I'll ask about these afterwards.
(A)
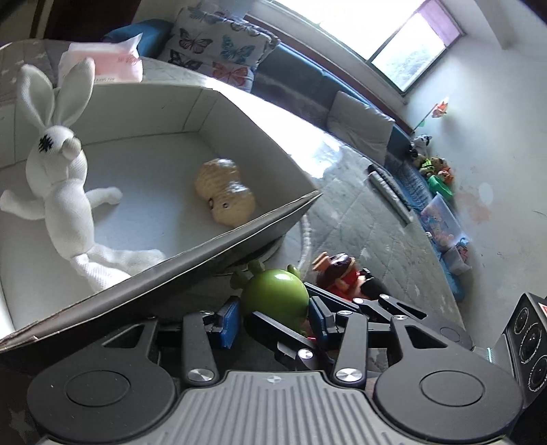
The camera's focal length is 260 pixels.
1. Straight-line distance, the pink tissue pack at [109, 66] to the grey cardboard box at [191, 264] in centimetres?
approximately 29.8 centimetres
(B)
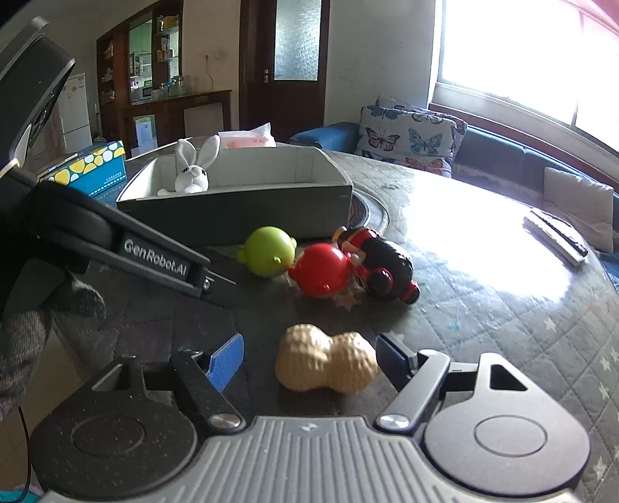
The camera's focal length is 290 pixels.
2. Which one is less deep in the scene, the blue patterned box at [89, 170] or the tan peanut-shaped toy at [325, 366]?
the tan peanut-shaped toy
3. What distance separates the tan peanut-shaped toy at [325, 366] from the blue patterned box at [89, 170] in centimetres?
approximately 57.7 centimetres
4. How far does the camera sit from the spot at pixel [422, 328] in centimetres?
approximately 23.9 centimetres
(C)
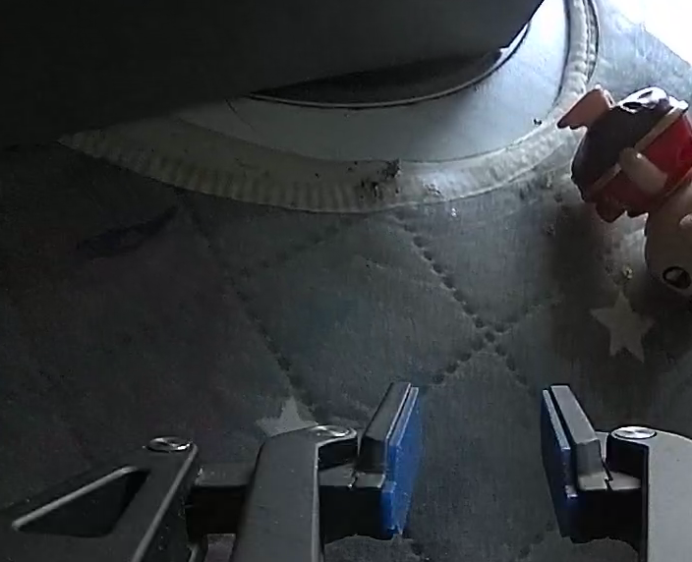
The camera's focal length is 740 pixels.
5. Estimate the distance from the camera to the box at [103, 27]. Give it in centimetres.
approximately 15.7 centimetres
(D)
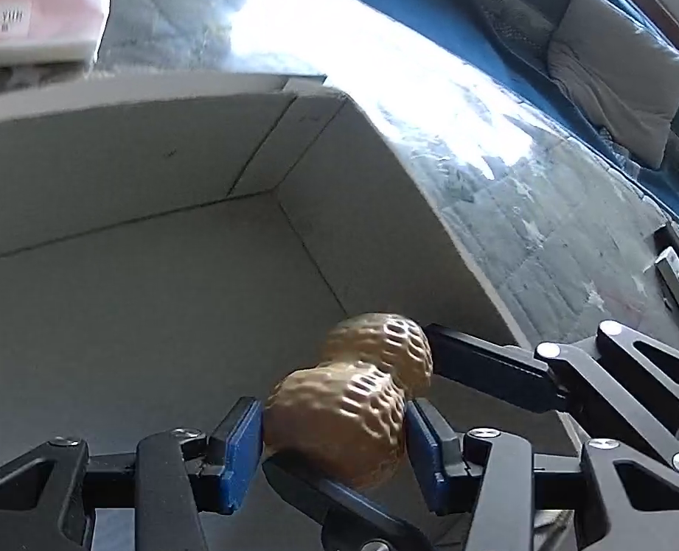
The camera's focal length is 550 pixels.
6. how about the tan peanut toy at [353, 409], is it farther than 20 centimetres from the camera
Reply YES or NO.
NO
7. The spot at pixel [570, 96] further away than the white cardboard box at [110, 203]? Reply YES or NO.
YES
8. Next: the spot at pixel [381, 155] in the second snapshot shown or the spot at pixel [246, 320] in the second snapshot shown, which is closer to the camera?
the spot at pixel [246, 320] in the second snapshot shown
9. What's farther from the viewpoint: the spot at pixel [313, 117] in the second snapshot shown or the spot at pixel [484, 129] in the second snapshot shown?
the spot at pixel [313, 117] in the second snapshot shown
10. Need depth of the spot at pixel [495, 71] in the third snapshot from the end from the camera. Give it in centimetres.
approximately 168.0 centimetres
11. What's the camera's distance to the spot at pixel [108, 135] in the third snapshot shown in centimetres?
approximately 19.8 centimetres
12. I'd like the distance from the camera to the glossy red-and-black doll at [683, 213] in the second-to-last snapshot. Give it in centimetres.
approximately 20.3 centimetres
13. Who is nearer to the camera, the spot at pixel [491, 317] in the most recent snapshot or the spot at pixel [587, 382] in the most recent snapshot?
the spot at pixel [587, 382] in the most recent snapshot
